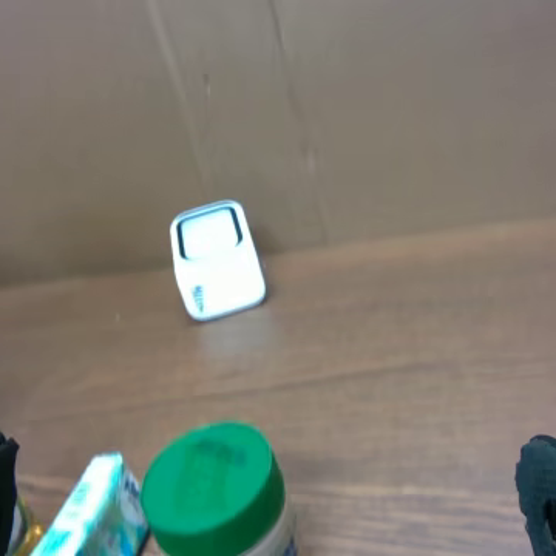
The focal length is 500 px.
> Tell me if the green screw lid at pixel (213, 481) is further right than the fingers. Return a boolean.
False
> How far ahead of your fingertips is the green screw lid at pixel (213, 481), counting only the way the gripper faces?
Around 99 millimetres
